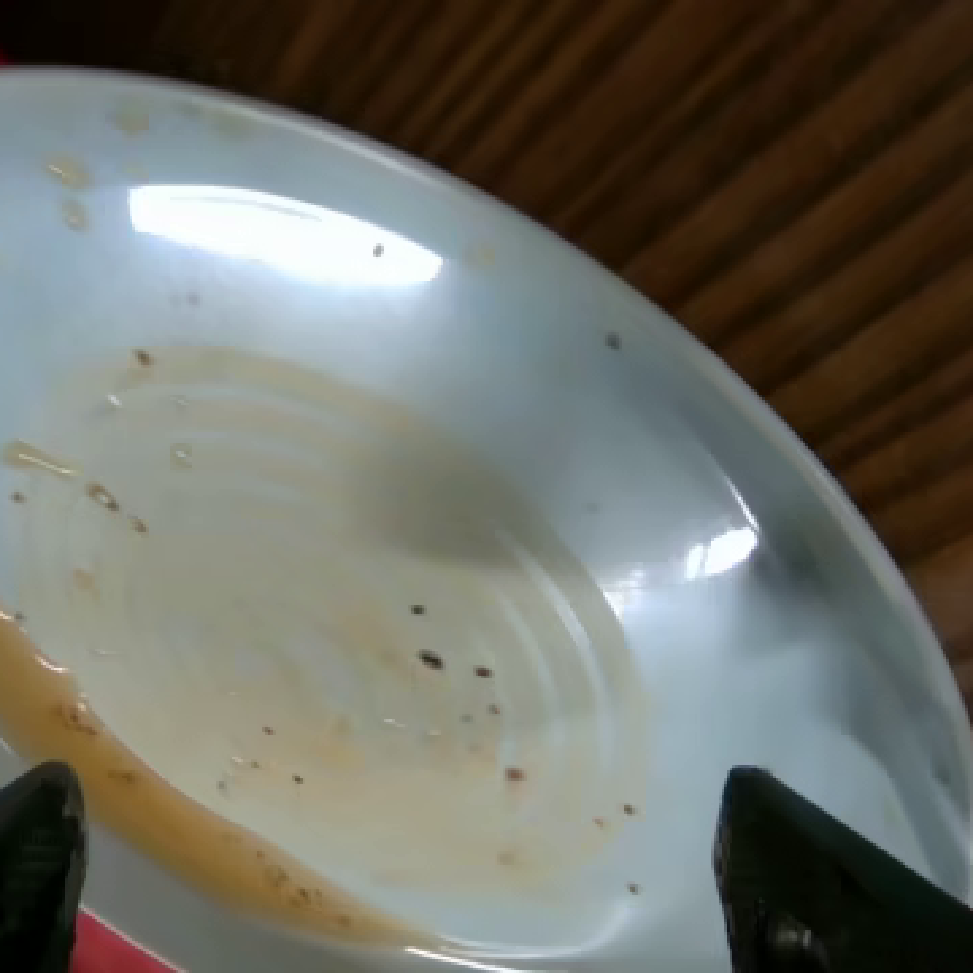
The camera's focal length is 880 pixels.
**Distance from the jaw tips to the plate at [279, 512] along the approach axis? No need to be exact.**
approx. 4 centimetres

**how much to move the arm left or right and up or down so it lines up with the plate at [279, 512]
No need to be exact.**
left by 2 centimetres, then up by 1 centimetre

